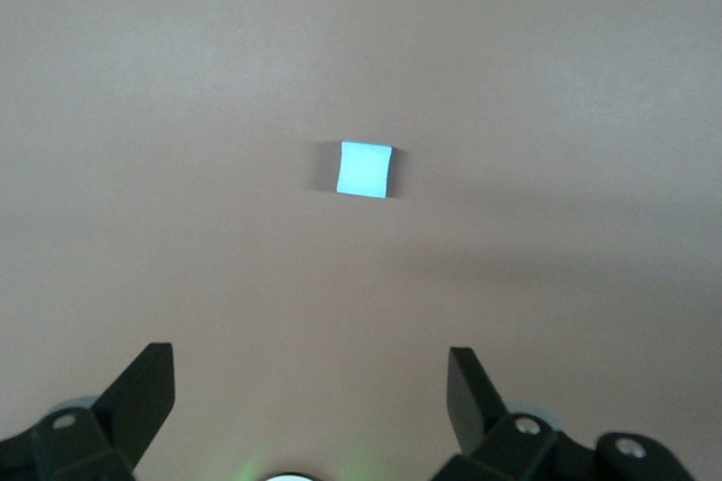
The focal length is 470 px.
Forward gap along the tool axis between gripper tips and the blue block seen at (365, 165)? Tell me briefly.
Approx. 442 mm.
In the wrist cam, what up/down offset separates the end effector's pointing axis from the blue block seen at (365, 165)? Answer in a sentence.
Shift 65 mm up to line up.
Is the blue block seen at (365, 165) to the gripper's left or to its right? Tell me briefly.
Right.
